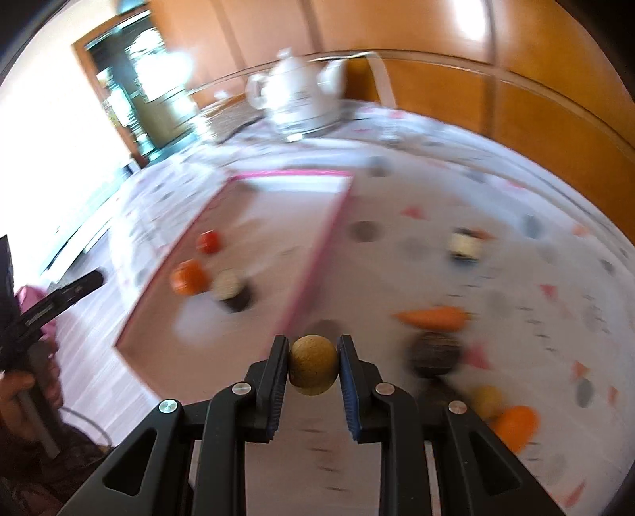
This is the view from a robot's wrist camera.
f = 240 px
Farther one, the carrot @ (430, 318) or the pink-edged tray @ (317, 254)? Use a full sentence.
Of the carrot @ (430, 318) and the pink-edged tray @ (317, 254), the one sitting further away is the pink-edged tray.
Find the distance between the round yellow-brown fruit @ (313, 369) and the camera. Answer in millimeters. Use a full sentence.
From the viewpoint of this photo, the round yellow-brown fruit @ (313, 369) is 99 mm away.
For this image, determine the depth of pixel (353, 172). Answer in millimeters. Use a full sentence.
Measured from the camera, pixel (353, 172) is 315 mm away.
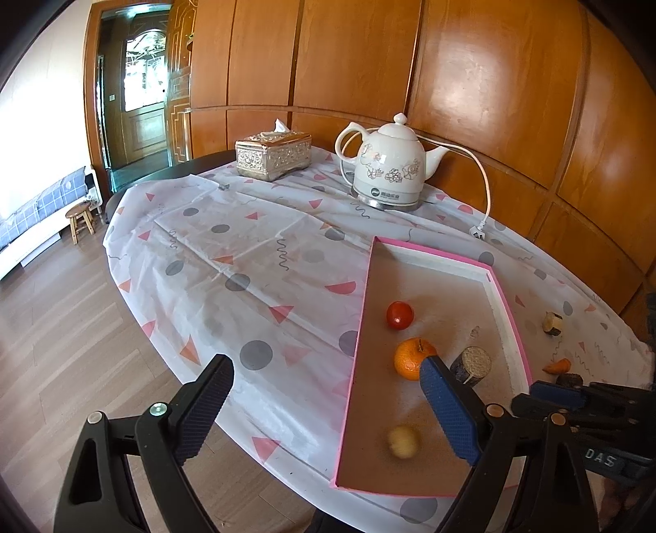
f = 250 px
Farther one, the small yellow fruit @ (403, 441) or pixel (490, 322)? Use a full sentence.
Of the small yellow fruit @ (403, 441) and pixel (490, 322), the one sitting further away is pixel (490, 322).
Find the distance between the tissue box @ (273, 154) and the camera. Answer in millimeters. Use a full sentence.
From the viewpoint of this photo, the tissue box @ (273, 154) is 510 mm away.
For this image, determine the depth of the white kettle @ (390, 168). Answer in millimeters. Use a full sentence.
Measured from the camera, the white kettle @ (390, 168) is 428 mm away.
